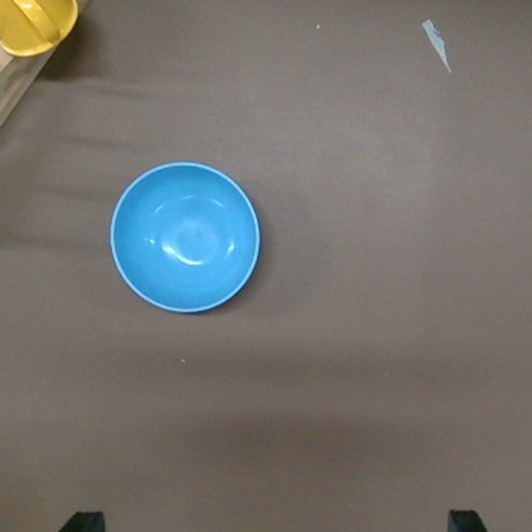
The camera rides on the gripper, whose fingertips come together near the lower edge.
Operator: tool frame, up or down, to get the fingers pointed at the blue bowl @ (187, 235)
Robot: up
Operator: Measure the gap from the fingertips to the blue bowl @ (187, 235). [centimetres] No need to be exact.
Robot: 43
